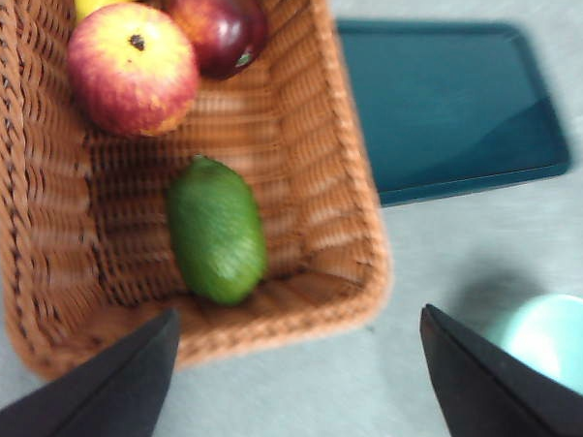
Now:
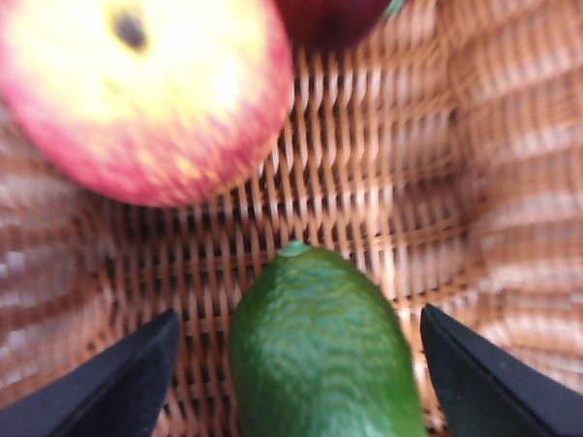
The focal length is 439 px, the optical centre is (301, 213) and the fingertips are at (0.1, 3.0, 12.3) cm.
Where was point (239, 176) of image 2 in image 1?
[174, 115]
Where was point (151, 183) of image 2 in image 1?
[138, 106]
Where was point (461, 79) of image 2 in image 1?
[281, 102]
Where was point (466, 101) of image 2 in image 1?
[284, 111]
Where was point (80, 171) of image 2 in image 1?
[107, 96]
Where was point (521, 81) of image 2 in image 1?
[304, 97]
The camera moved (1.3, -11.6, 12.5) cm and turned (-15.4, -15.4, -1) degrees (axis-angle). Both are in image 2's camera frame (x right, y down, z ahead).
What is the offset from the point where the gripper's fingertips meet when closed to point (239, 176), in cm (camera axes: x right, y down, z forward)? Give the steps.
Match in image 1: (174, 115)
Lens distortion: small
With the camera's turn undone = (174, 115) rotated by (15.4, 15.4, 1) degrees = (292, -15)
Shift in y = -15 - 176 = -191 px
Pixels from centre = -15 - 213 = -228 px
Depth = (focal length * move down - pixels from centre * move ahead) / shift = (439 * (-11.6) - (-228) * 12.5) / (-191) = (-5092.4 - (-2850)) / (-191) = -2242.4 / (-191) = 11.7 cm
Right of the camera = (x - centre x) * depth / focal length = (239 - 301) * 11.7 / 439 = -1.7 cm
Down from the camera = (y - centre y) * depth / focal length = (176 - 213) * 11.7 / 439 = -1.0 cm
From the fingertips = (right, down, depth) - fingertips = (-1.7, -1.0, 11.7) - (0.1, 3.0, 12.3) = (-1.8, -4.0, -0.6) cm
Between the fingers? no
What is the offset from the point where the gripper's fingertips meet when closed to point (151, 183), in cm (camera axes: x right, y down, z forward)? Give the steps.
Match in image 1: (138, 106)
Lens distortion: small
With the camera's turn undone = (138, 106) rotated by (15.4, 15.4, 1) degrees = (256, -22)
Shift in y = -22 - 183 = -205 px
Pixels from centre = -22 - 213 = -235 px
Depth = (focal length * move down - pixels from centre * move ahead) / shift = (439 * (-11.6) - (-235) * 12.5) / (-205) = (-5092.4 - (-2937.5)) / (-205) = -2154.9 / (-205) = 10.5 cm
Right of the camera = (x - centre x) * depth / focal length = (151 - 301) * 10.5 / 439 = -3.6 cm
Down from the camera = (y - centre y) * depth / focal length = (183 - 213) * 10.5 / 439 = -0.7 cm
From the fingertips = (right, down, depth) - fingertips = (-3.6, -0.7, 10.5) - (0.1, 3.0, 12.3) = (-3.7, -3.7, -1.8) cm
Between the fingers? no
